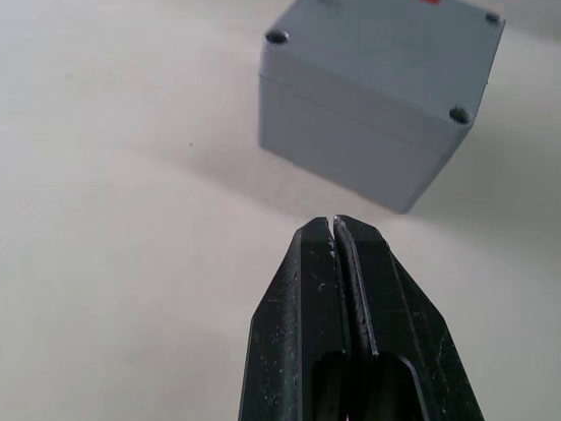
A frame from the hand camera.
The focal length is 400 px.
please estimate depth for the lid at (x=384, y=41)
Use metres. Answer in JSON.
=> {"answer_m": 0.146}
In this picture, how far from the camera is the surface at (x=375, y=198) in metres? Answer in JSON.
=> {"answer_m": 0.175}
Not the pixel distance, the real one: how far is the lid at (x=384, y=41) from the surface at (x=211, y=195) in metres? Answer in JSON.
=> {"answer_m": 0.092}
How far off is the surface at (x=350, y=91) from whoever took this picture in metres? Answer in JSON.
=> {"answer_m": 0.137}
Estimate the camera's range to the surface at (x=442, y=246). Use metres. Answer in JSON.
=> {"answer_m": 0.170}
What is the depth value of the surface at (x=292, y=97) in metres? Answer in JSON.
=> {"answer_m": 0.149}
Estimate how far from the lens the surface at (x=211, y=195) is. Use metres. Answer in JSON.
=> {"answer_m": 0.171}
